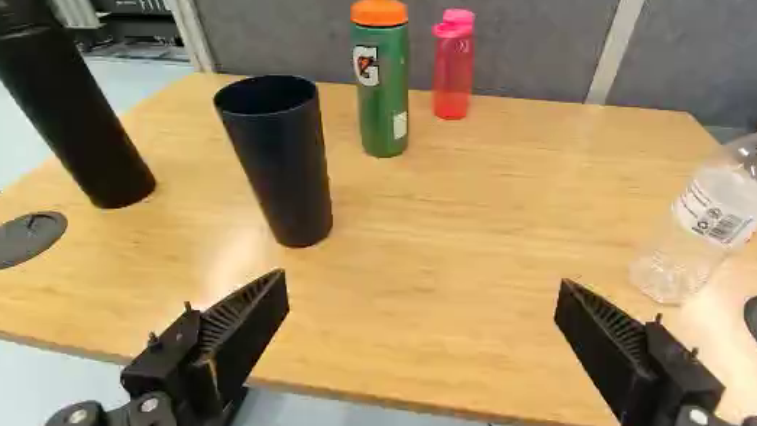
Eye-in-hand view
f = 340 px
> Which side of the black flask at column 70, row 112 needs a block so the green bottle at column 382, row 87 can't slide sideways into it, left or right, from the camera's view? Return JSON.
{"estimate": "right"}
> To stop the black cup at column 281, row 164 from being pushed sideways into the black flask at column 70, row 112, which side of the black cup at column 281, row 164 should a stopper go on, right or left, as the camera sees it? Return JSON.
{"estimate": "left"}
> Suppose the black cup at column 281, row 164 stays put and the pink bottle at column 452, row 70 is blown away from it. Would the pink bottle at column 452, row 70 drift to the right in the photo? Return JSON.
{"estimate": "yes"}
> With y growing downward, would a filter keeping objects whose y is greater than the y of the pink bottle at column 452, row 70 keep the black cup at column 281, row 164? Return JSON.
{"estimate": "yes"}
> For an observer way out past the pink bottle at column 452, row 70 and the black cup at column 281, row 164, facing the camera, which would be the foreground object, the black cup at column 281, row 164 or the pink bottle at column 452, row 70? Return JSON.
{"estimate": "the pink bottle"}
